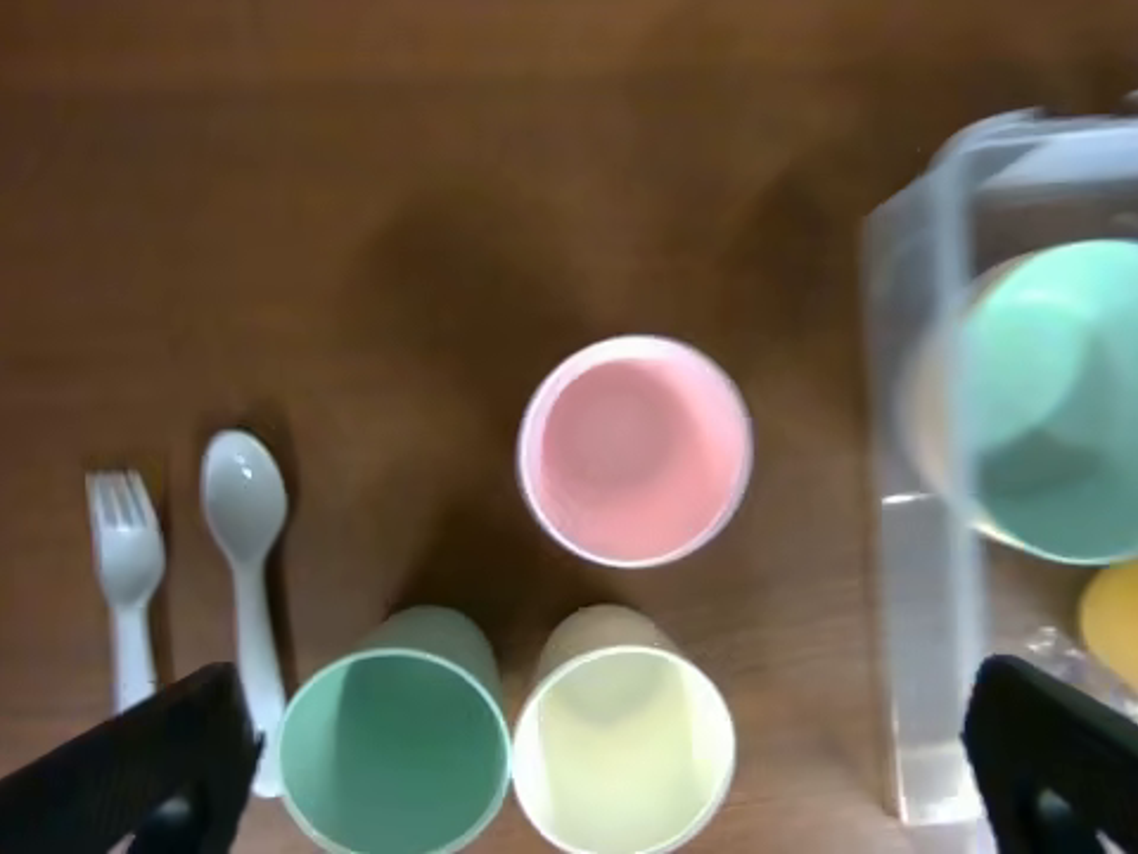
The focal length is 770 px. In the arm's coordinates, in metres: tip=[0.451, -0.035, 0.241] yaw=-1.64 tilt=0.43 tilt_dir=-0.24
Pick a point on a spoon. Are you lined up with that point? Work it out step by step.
Spoon: pixel (245, 499)
Going straight down, the gripper lands at: (574, 489)
Offset right in the picture ≈ -0.143 m
Offset up in the picture ≈ -0.005 m
Picture right, in the arm's axes = (cos(yaw), sin(yaw)) = (cos(-1.64), sin(-1.64)) = (-0.069, -0.998)
Picture up, in the arm's axes = (-sin(yaw), cos(yaw)) = (0.998, -0.069)
Move = offset right * picture right + offset up * picture up = -0.143 * (-0.069, -0.998) + (-0.005) * (0.998, -0.069) = (0.005, 0.143) m
Goal = tip + move = (0.451, -0.035) + (0.005, 0.143) = (0.456, 0.108) m
Length of the move = sqrt(0.005^2 + 0.143^2) = 0.143 m
Lined up (within 0.02 m)? 0.143 >= 0.02, so no
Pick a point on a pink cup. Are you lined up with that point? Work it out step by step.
Pink cup: pixel (634, 442)
Going straight down, the gripper lands at: (574, 489)
Offset right in the picture ≈ 0.027 m
Offset up in the picture ≈ 0.020 m
Picture right, in the arm's axes = (cos(yaw), sin(yaw)) = (cos(-1.64), sin(-1.64)) = (-0.069, -0.998)
Picture up, in the arm's axes = (-sin(yaw), cos(yaw)) = (0.998, -0.069)
Move = offset right * picture right + offset up * picture up = 0.027 * (-0.069, -0.998) + 0.020 * (0.998, -0.069) = (0.018, -0.028) m
Goal = tip + move = (0.451, -0.035) + (0.018, -0.028) = (0.469, -0.063) m
Length of the move = sqrt(0.018^2 + (-0.028)^2) = 0.033 m
Lined up (within 0.02 m)? 0.033 >= 0.02, so no
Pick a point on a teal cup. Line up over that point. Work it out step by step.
Teal cup: pixel (392, 731)
Going straight down, the gripper lands at: (574, 489)
Offset right in the picture ≈ -0.078 m
Offset up in the picture ≈ -0.104 m
Picture right, in the arm's axes = (cos(yaw), sin(yaw)) = (cos(-1.64), sin(-1.64)) = (-0.069, -0.998)
Picture up, in the arm's axes = (-sin(yaw), cos(yaw)) = (0.998, -0.069)
Move = offset right * picture right + offset up * picture up = -0.078 * (-0.069, -0.998) + (-0.104) * (0.998, -0.069) = (-0.098, 0.085) m
Goal = tip + move = (0.451, -0.035) + (-0.098, 0.085) = (0.353, 0.050) m
Length of the move = sqrt((-0.098)^2 + 0.085^2) = 0.130 m
Lined up already (within 0.02 m)? 0.130 >= 0.02, so no
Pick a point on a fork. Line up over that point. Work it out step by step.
Fork: pixel (124, 518)
Going straight down, the gripper lands at: (574, 489)
Offset right in the picture ≈ -0.195 m
Offset up in the picture ≈ -0.013 m
Picture right, in the arm's axes = (cos(yaw), sin(yaw)) = (cos(-1.64), sin(-1.64)) = (-0.069, -0.998)
Picture up, in the arm's axes = (-sin(yaw), cos(yaw)) = (0.998, -0.069)
Move = offset right * picture right + offset up * picture up = -0.195 * (-0.069, -0.998) + (-0.013) * (0.998, -0.069) = (0.000, 0.196) m
Goal = tip + move = (0.451, -0.035) + (0.000, 0.196) = (0.451, 0.161) m
Length of the move = sqrt(0.000^2 + 0.196^2) = 0.196 m
Lined up already (within 0.02 m)? 0.196 >= 0.02, so no
